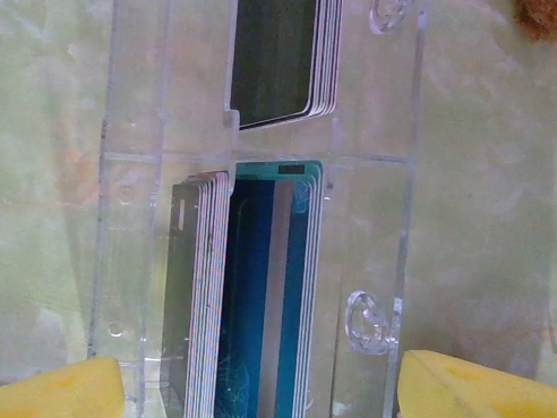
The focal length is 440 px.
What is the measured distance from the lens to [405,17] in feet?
0.723

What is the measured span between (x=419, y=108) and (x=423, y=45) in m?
0.031

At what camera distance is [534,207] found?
0.236 metres

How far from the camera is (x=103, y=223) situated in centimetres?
20.1

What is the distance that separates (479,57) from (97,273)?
0.217 metres

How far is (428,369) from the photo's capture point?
0.082m

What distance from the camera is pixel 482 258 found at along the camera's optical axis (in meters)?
0.233

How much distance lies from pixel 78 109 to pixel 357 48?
136 millimetres

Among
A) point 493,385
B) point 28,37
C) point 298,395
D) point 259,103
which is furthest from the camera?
point 28,37

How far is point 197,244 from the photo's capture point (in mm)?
126

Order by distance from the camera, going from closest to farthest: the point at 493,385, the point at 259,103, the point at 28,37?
the point at 493,385
the point at 259,103
the point at 28,37

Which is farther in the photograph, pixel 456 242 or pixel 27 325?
pixel 456 242

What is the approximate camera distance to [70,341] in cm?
20.0

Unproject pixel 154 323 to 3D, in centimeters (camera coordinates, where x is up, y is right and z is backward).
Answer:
(-5.4, -5.9, -20.6)

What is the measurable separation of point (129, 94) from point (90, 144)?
29 mm

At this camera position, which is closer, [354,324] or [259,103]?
[259,103]

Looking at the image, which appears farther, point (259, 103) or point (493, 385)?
point (259, 103)

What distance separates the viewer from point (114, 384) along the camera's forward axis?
0.088m

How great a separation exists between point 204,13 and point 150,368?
170 millimetres

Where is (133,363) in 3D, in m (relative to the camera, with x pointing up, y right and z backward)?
(-0.073, -0.069, -0.206)

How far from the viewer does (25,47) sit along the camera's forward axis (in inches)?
7.52

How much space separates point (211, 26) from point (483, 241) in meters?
0.174

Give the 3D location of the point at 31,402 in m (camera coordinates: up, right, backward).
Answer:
(-0.031, -0.040, -0.069)
